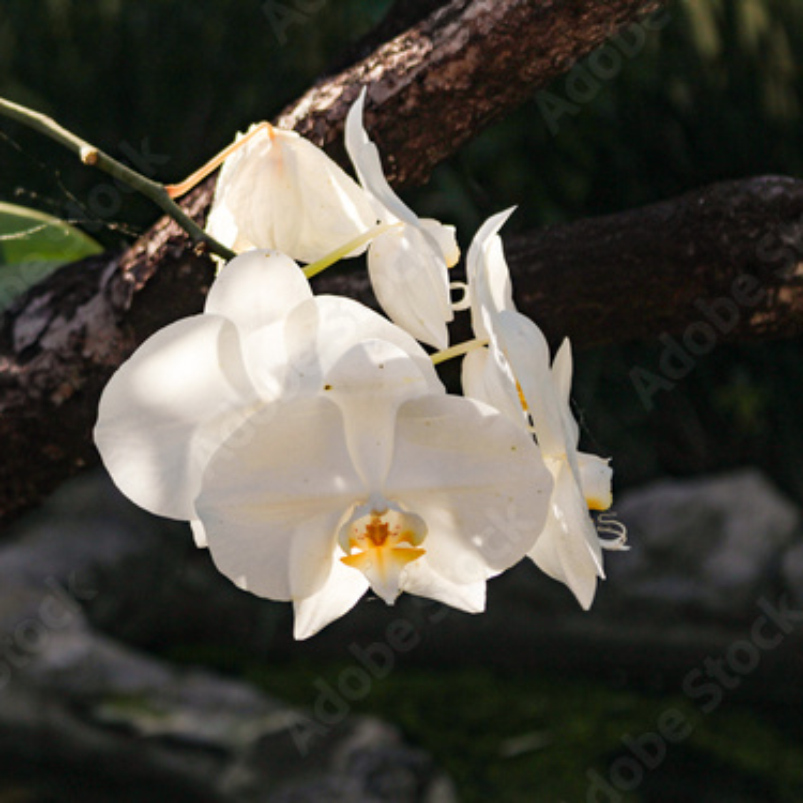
Question: Any idea how wide the flower cluster is, in metres? No need to be exact.
Answer: 0.14 m

Question: From the image, estimate how long the orchid petal at <174, 412> really is. [metres] No need to be exact.
Answer: 0.05 m

Question: Length of the orchid bloom at <544, 407> (longest side), in metres? No need to be exact.
Answer: 0.10 m

Question: Which is further into the scene, the flower stem at <215, 161> or the orchid petal at <174, 412>?
Answer: The flower stem

Question: I'd like the distance from the camera to the orchid bloom at <544, 407>. [metres] No need to be exact.
Answer: 0.47 m

Question: Quick one: the gray rock at <703, 542> or the flower cluster, which is farther out from the camera?
Answer: The gray rock

